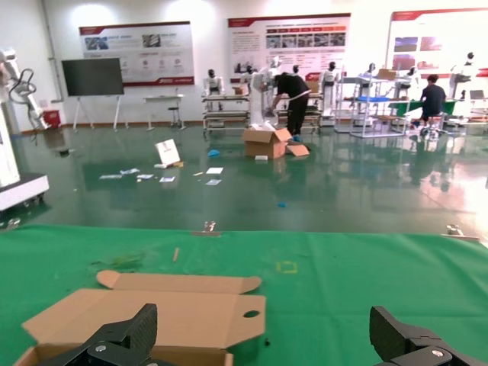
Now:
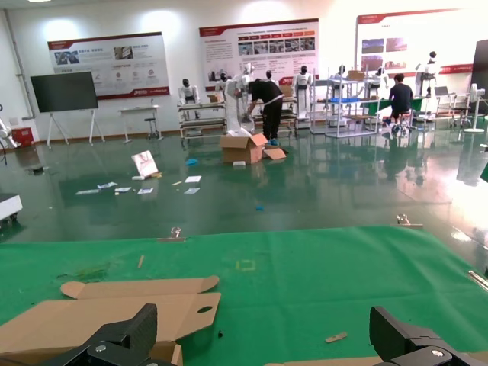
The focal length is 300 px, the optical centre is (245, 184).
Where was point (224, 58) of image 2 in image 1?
[251, 50]
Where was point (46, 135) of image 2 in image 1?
[73, 118]
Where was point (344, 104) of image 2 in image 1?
[371, 104]
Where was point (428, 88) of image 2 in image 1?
[463, 91]
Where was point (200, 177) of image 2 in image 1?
[221, 169]
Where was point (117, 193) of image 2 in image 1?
[139, 179]
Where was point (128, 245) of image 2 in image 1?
[161, 236]
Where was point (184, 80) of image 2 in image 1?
[210, 71]
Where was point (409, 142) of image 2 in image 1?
[437, 147]
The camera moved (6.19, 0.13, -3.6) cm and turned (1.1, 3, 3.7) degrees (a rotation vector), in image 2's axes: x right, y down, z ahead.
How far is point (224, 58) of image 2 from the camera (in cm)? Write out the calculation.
Match in image 1: (251, 50)
Lens distortion: small
Corrected for the turn = (251, 50) rotated by (-1.1, -3, -3.7) degrees = (227, 57)
Parallax in x = 227 - 224 = 3 px, too small to triangulate
Estimated depth ≈ 606.5 cm
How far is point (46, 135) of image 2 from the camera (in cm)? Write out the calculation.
Match in image 1: (73, 118)
Lens distortion: small
Corrected for the turn = (73, 118) rotated by (-1.1, -3, -3.7) degrees = (48, 134)
Parallax in x = 48 - 46 = 2 px, too small to triangulate
Estimated depth ≈ 634.9 cm
